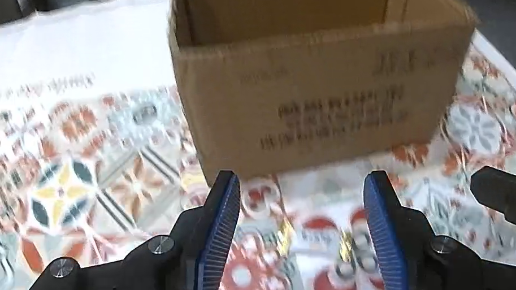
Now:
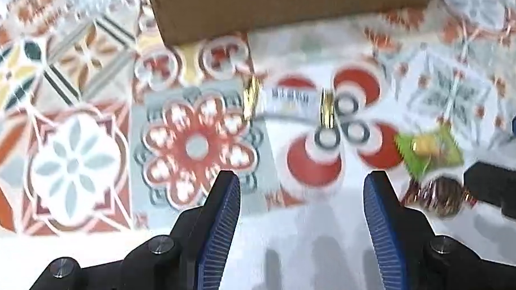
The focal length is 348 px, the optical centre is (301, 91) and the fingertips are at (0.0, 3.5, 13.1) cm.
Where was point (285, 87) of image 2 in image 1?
[311, 229]
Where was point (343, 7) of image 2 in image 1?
[359, 150]
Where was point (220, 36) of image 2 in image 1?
[254, 177]
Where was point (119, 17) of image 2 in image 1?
[162, 150]
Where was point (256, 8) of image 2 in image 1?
[287, 159]
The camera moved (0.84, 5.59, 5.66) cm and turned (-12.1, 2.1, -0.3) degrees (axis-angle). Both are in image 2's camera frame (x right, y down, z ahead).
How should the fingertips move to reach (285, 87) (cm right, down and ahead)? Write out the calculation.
In image 1: (311, 229)
Lens distortion: too large to triangulate
Depth by eye ~ 22.6 cm
Right of the camera = (x - centre x) * depth / focal length = (285 - 301) * 22.6 / 348 = -1.0 cm
Down from the camera = (y - centre y) * depth / focal length = (87 - 91) * 22.6 / 348 = -0.3 cm
Offset = (right, down, depth) - fingertips = (-1.0, -0.3, 22.6) - (0.0, 3.5, 13.1) = (-1.0, -3.8, 9.5) cm
Is that point where the fingertips would close? no
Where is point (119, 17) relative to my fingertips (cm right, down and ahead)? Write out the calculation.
In image 1: (162, 150)
Lens distortion: too large to triangulate
Depth by eye ~ 27.8 cm
Right of the camera ~ -16.4 cm
Down from the camera ~ -6.7 cm
Offset = (right, down, depth) - fingertips = (-16.4, -6.7, 27.8) - (0.0, 3.5, 13.1) = (-16.4, -10.2, 14.7) cm
Is that point where the fingertips would close? no
